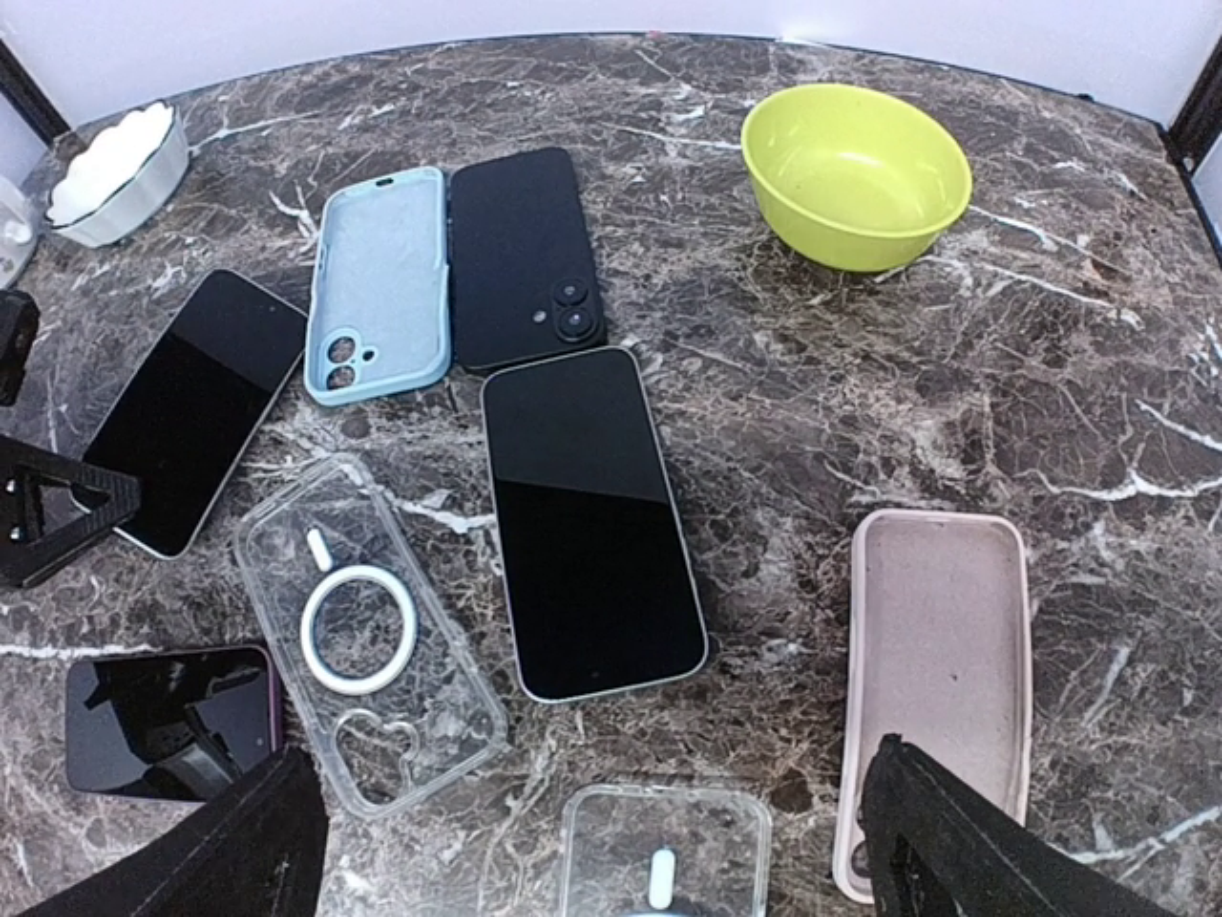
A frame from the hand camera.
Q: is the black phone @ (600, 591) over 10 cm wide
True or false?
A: False.
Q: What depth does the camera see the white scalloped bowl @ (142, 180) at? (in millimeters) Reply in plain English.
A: The camera sees the white scalloped bowl @ (142, 180) at a depth of 372 mm.
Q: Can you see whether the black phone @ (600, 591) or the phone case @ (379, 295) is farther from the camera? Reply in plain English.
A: Comparing how far the black phone @ (600, 591) and the phone case @ (379, 295) are from the camera, the farther is the phone case.
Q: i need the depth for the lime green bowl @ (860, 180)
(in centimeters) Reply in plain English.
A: The lime green bowl @ (860, 180) sits 30.8 cm from the camera.
